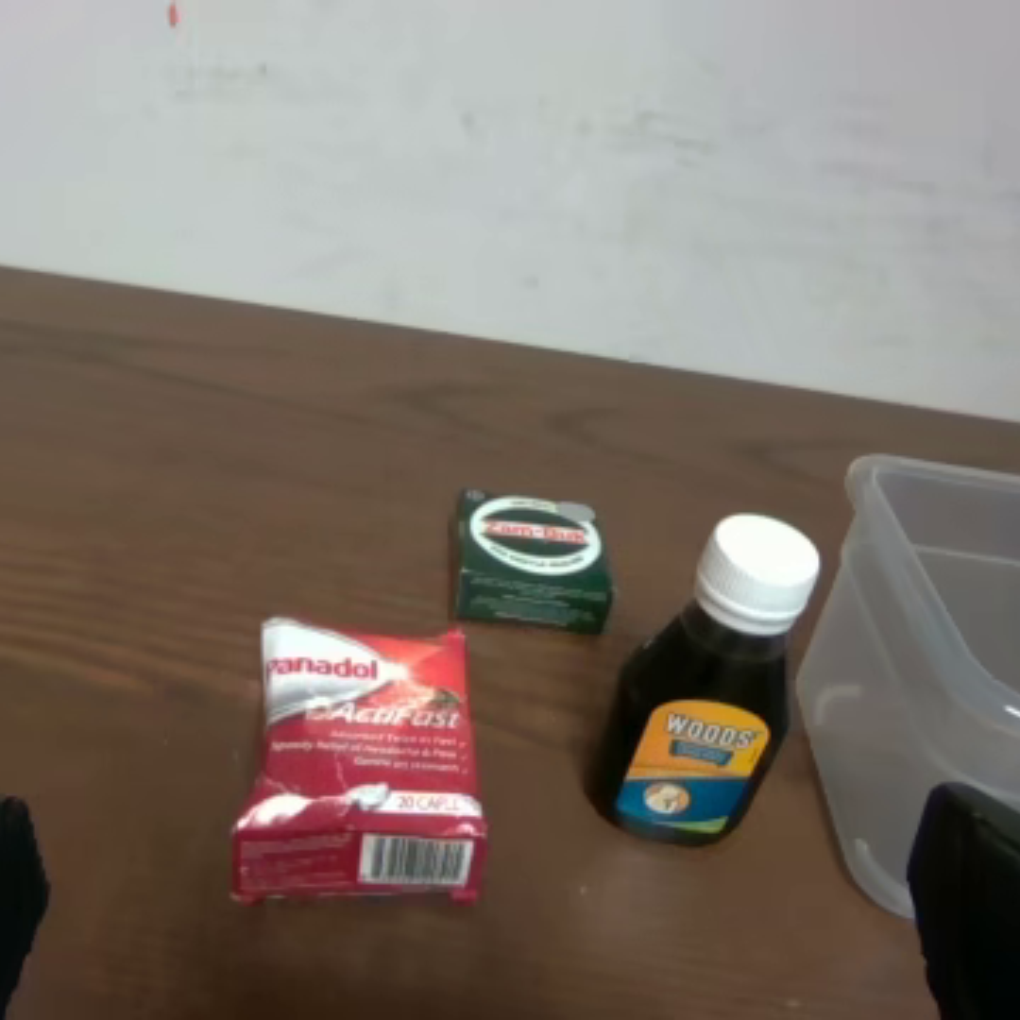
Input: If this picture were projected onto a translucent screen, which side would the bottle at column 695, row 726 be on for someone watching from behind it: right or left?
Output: left
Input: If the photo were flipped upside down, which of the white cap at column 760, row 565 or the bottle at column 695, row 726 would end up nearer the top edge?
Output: the bottle
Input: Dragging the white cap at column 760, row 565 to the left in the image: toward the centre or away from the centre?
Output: toward the centre
